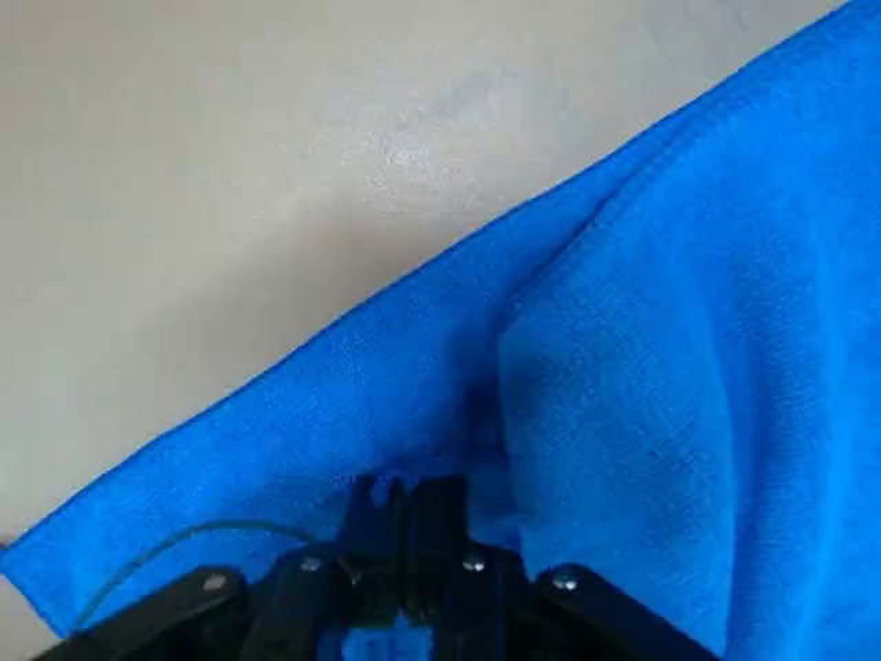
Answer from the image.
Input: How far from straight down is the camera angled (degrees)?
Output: 9 deg.
